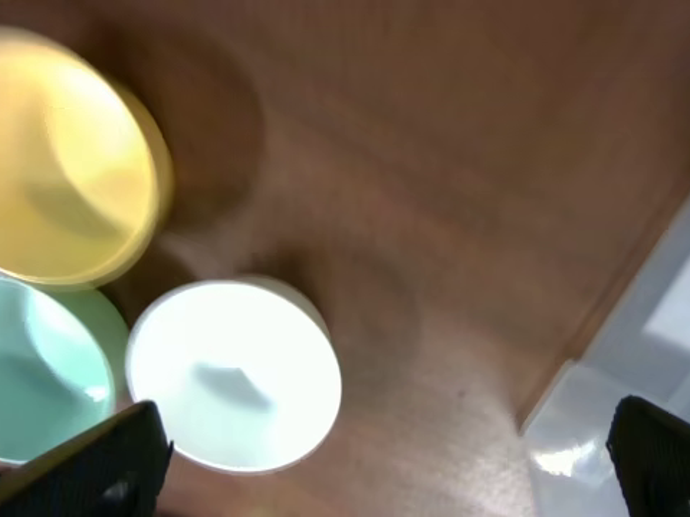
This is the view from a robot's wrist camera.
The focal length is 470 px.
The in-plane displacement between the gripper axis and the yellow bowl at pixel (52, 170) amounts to 20.0 centimetres left and 0.0 centimetres up.
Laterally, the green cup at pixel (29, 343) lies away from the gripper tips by 24.0 centimetres left.
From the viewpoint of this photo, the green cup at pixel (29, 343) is 30.6 centimetres away.
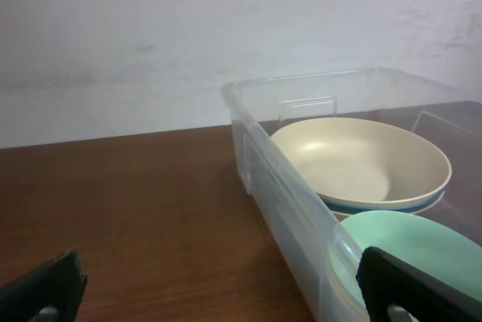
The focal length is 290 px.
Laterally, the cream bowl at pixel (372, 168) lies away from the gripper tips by 20.5 centimetres right.
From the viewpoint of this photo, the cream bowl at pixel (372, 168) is 39.7 centimetres away.
